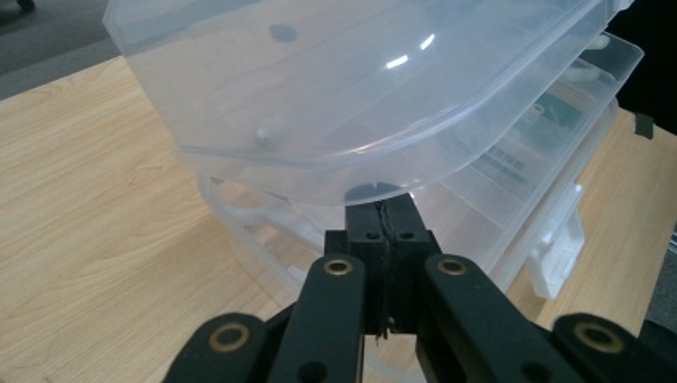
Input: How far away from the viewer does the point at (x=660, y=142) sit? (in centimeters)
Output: 43.7 centimeters
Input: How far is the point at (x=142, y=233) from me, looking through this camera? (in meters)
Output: 0.297 meters
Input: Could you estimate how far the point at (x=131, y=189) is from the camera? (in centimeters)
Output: 32.1 centimeters
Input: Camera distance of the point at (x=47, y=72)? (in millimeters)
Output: 1244 millimeters
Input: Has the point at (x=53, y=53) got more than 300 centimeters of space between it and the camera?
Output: no
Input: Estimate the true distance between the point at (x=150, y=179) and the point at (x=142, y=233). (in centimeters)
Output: 5.9 centimeters
